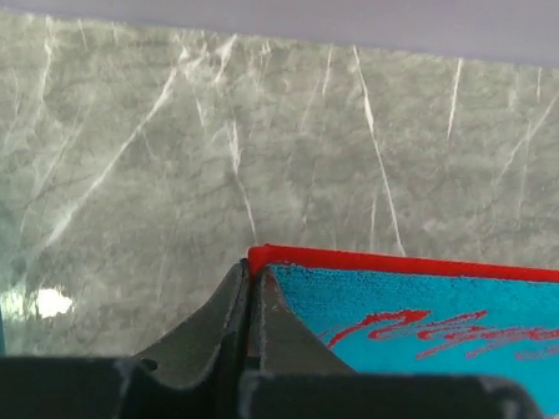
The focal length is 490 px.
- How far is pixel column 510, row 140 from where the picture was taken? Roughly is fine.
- about 377 mm
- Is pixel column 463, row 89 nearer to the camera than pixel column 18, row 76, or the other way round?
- pixel column 18, row 76
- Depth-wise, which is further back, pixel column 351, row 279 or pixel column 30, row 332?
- pixel column 30, row 332
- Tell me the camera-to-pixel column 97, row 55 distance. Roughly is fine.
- about 276 mm
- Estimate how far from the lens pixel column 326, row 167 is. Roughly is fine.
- about 317 mm
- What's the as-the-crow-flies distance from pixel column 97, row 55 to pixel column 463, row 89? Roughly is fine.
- about 257 mm
